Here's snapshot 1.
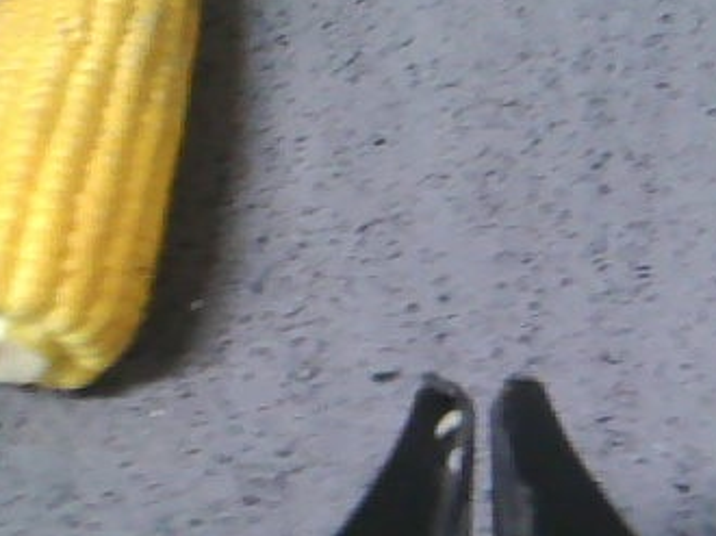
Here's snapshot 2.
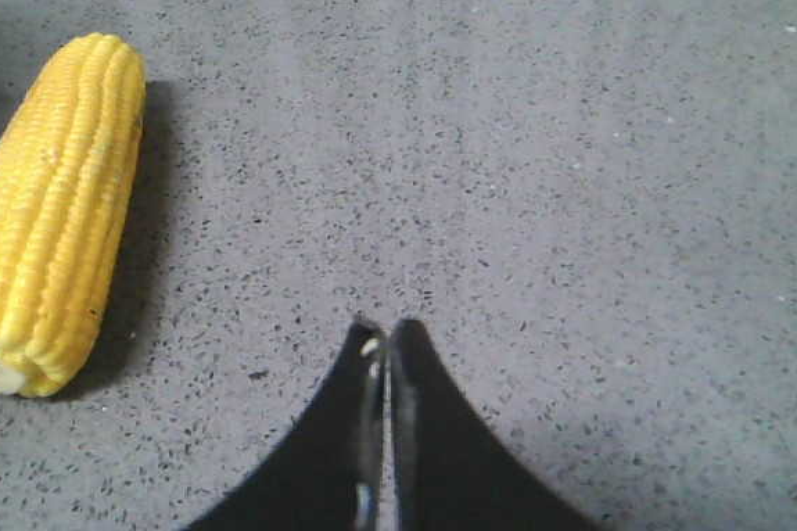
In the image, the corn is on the left.
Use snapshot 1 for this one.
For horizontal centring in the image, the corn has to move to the right.
